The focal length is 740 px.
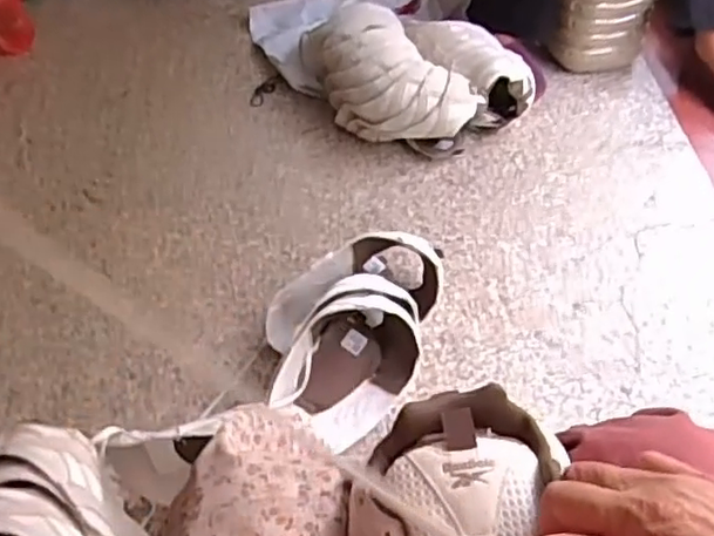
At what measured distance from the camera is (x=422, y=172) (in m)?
1.22

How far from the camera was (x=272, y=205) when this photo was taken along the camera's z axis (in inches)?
46.55

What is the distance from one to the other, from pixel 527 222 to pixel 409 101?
0.860ft

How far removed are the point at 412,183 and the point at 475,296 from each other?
10.18 inches

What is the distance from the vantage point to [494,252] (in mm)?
1093

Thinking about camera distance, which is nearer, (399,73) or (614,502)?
(614,502)

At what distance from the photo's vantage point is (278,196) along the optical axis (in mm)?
1198

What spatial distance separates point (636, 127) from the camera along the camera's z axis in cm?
127.5

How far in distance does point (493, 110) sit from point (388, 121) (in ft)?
0.60

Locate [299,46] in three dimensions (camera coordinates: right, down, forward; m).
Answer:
(-0.108, -0.421, 1.411)

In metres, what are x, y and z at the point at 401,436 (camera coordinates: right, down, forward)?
(0.025, 0.093, 0.409)

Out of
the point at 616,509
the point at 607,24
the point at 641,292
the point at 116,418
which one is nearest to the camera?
the point at 616,509

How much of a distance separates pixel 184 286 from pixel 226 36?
674 millimetres

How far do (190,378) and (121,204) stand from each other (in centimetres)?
38.0

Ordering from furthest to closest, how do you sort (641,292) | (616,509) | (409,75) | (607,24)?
(607,24) > (409,75) > (641,292) > (616,509)

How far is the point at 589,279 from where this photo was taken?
104.5 centimetres

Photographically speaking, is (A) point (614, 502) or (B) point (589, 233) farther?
(B) point (589, 233)

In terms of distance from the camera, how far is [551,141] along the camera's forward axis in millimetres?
1265

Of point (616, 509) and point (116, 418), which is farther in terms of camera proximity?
point (116, 418)

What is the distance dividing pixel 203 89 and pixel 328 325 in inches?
26.48

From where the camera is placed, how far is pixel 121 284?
1097 millimetres

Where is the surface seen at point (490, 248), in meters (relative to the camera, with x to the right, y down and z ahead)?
(0.200, -0.030, 1.100)

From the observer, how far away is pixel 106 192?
123.1 cm
